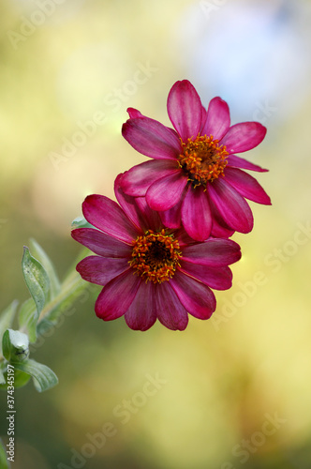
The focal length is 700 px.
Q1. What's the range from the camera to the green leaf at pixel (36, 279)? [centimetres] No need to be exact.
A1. Approximately 19 centimetres.

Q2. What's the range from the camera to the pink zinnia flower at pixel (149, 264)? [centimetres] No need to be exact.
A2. Approximately 19 centimetres.

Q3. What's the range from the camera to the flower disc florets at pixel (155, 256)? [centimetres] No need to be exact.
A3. Approximately 18 centimetres.

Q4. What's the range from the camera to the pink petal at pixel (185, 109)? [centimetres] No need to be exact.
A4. Approximately 19 centimetres.

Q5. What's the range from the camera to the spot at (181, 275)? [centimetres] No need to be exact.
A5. Approximately 19 centimetres.

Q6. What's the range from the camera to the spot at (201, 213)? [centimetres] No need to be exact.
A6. Approximately 18 centimetres.

